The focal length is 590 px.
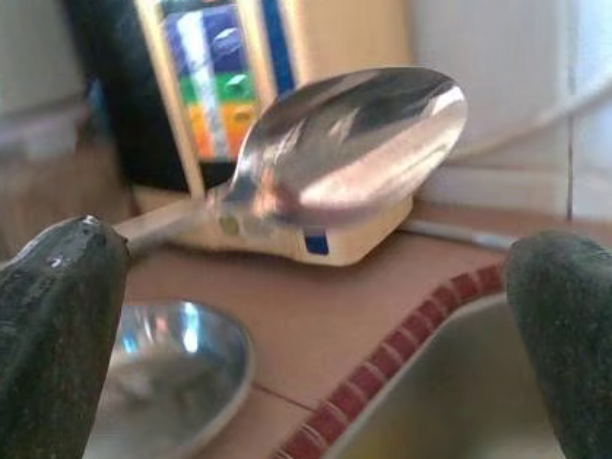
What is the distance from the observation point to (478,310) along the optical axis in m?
0.387

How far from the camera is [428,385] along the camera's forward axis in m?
0.366

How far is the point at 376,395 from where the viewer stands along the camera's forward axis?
328 mm

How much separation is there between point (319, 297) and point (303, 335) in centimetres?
4.4

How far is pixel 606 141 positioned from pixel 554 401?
38.8 cm

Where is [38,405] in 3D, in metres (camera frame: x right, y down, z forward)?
(-0.030, 0.020, 0.065)

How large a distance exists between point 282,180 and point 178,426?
0.600 feet

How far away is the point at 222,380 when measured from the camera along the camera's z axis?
31.4 centimetres

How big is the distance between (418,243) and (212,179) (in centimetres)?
16.7

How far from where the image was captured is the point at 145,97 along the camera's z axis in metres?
0.442

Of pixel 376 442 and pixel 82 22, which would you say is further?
pixel 82 22

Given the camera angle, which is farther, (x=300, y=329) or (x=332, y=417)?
(x=300, y=329)

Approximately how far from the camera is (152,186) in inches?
19.06

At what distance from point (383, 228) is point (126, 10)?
24.4cm

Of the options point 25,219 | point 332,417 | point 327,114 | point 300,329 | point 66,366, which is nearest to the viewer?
point 66,366

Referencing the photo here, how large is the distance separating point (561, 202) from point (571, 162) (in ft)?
0.105

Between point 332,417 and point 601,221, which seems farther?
point 601,221

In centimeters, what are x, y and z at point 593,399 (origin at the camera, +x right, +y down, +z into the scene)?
(3.7, 2.2, 7.6)

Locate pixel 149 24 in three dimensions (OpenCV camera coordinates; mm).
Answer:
(-111, -144, 404)

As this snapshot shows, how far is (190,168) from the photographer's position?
1.450ft

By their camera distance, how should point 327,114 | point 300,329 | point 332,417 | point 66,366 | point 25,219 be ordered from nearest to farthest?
point 66,366 → point 327,114 → point 332,417 → point 300,329 → point 25,219

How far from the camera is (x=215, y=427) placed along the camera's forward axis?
27.2 centimetres

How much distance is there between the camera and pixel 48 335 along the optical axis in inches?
2.66
